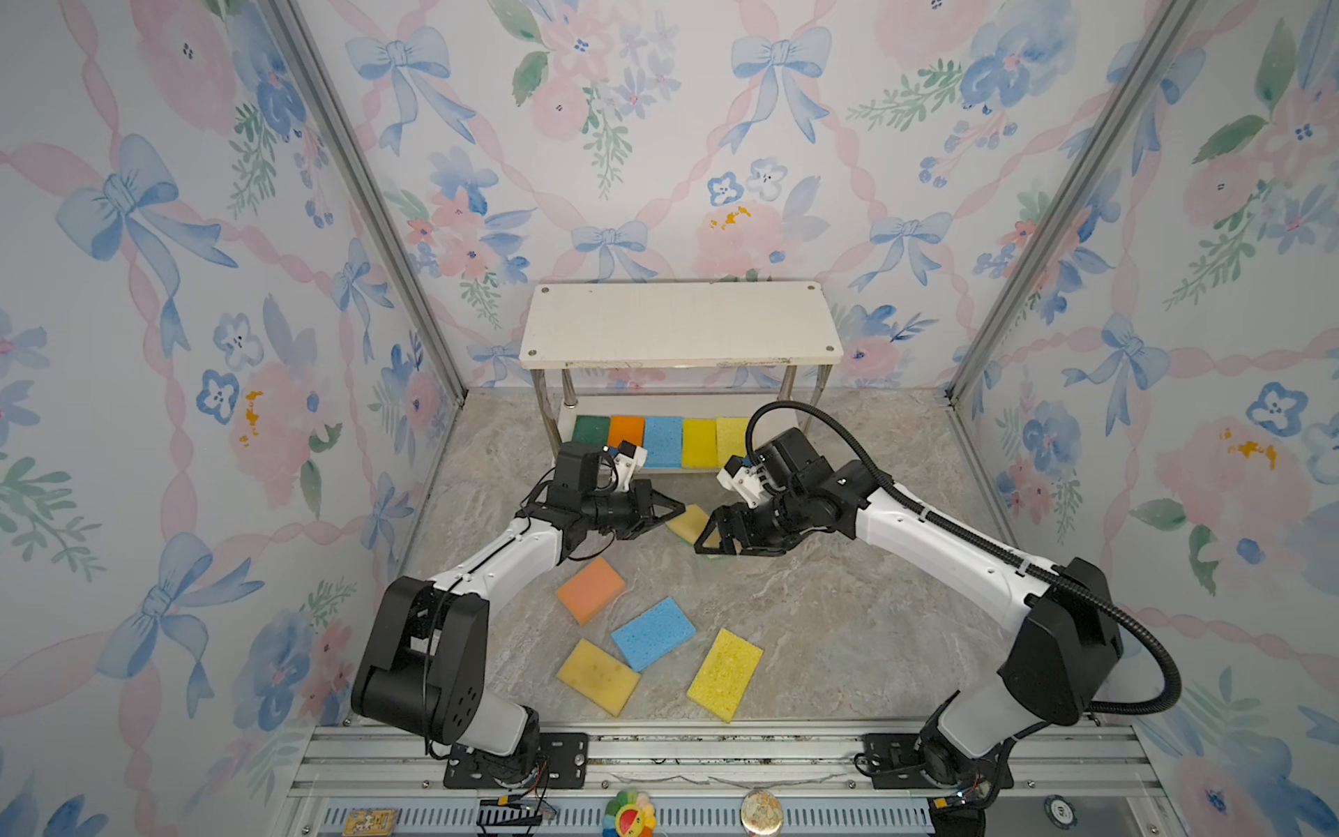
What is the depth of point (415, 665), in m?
0.463
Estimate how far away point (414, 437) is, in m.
1.091
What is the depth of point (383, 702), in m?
0.443
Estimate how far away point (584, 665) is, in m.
0.826
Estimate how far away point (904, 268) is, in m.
1.026
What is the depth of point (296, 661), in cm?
72.9
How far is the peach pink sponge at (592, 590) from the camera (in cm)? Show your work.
Physical size ≈ 10.3 cm
Endpoints: (570, 612), (613, 568)
Apparent size = √((613 - 570)² + (612 - 568)²) = 62 px
Focal length ≈ 520 px
Distance = focal length · physical size / apparent size = 520 · 10.3 / 62 = 86.4 cm
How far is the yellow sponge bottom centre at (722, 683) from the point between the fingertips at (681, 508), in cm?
27.9
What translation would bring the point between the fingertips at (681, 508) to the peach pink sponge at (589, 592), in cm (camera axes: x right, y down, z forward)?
-16.0, 15.4, 6.6
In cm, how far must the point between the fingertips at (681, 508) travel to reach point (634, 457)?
11.3
